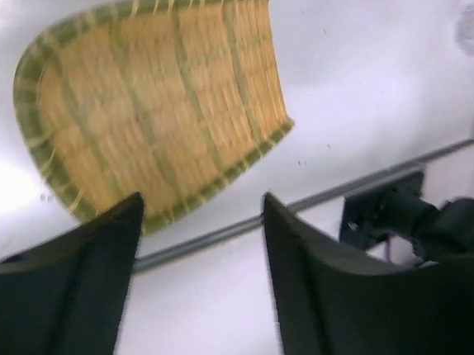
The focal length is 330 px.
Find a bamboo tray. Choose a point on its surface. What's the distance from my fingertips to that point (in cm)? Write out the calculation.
Where the fingertips would meet: at (200, 196), depth ≈ 14.9 cm
Bamboo tray: at (149, 95), depth ≈ 25.2 cm
Ahead = object depth - fingertip depth = 25.2 - 14.9 = 10.3 cm
Right of the fingertips ≈ -4.4 cm
Down from the fingertips ≈ -6.7 cm
Straight-line distance = √(ahead² + right² + down²) = √(10.3² + (-4.4)² + (-6.7)²) = 13.1 cm
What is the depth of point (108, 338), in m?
0.099
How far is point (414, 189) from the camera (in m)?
0.512
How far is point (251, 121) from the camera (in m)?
0.291
